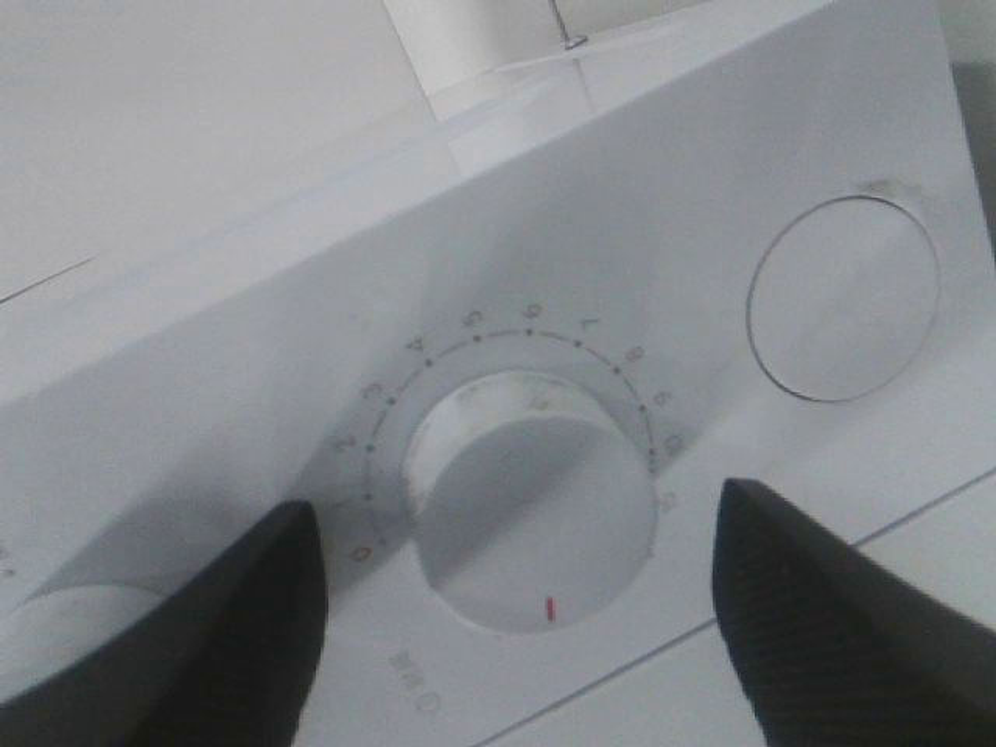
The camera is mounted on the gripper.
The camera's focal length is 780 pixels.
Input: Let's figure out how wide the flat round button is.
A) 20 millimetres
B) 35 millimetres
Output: B
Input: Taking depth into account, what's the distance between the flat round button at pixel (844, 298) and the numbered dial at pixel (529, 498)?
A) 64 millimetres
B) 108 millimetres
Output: A
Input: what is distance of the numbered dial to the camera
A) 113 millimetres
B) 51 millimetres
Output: A
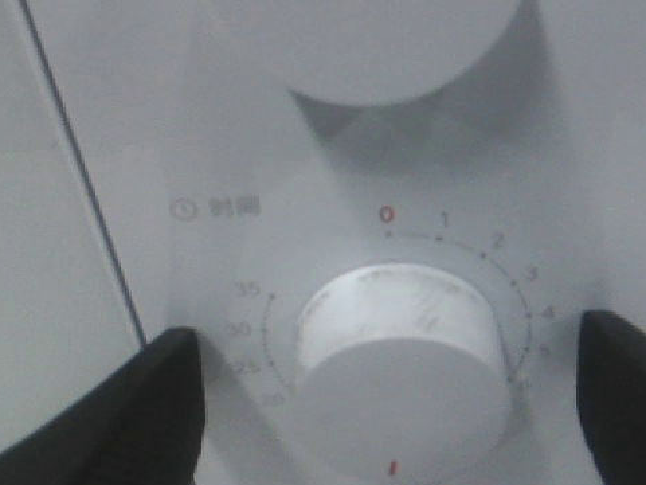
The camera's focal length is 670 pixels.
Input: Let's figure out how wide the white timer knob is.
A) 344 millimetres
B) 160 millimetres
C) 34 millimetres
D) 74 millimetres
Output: C
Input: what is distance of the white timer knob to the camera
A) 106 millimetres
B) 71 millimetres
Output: A
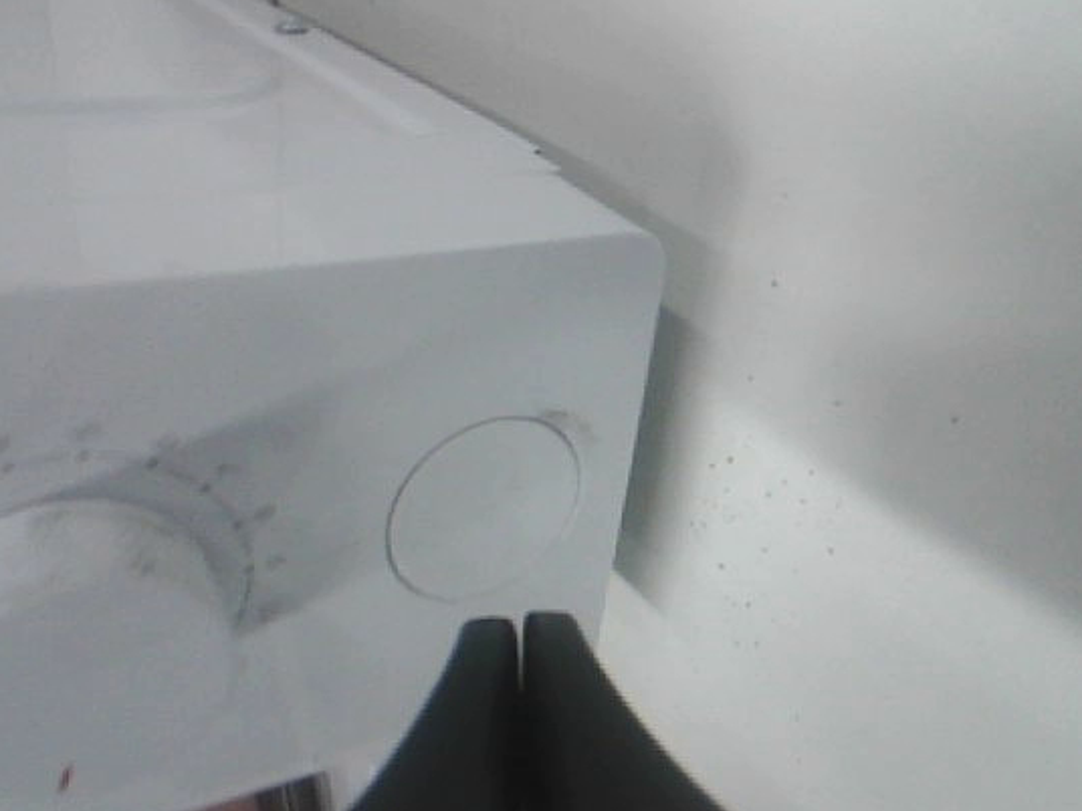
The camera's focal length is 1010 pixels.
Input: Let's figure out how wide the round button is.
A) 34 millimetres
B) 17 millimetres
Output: A
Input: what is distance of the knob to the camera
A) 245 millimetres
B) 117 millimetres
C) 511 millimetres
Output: B
